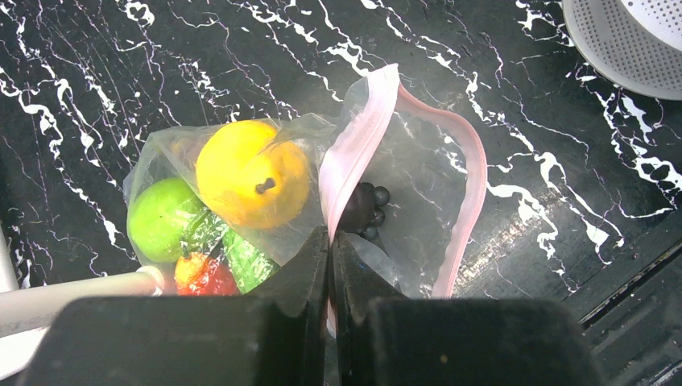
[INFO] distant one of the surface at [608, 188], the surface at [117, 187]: The surface at [117, 187].
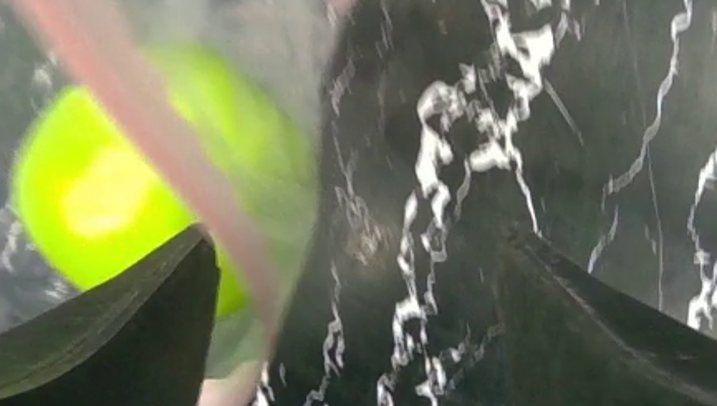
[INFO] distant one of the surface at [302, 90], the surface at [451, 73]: The surface at [302, 90].
